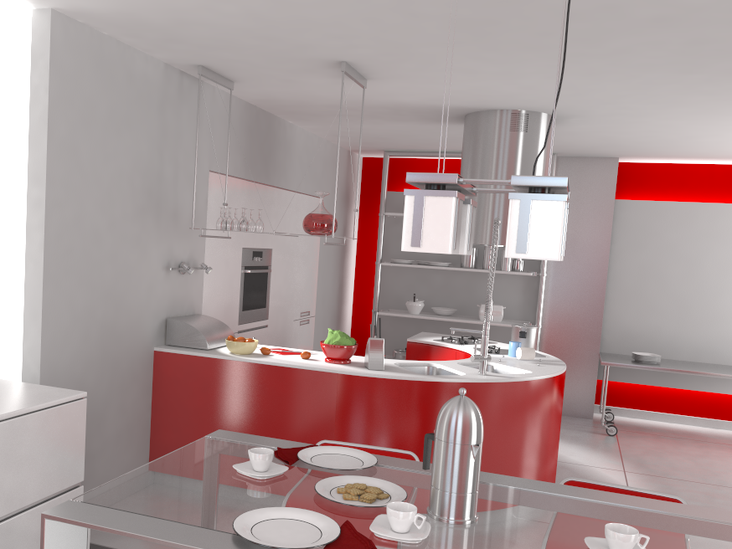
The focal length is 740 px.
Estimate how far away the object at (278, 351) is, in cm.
473.7
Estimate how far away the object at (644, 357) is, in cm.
689.7
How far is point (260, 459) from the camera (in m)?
1.839
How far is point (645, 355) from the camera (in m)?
6.885
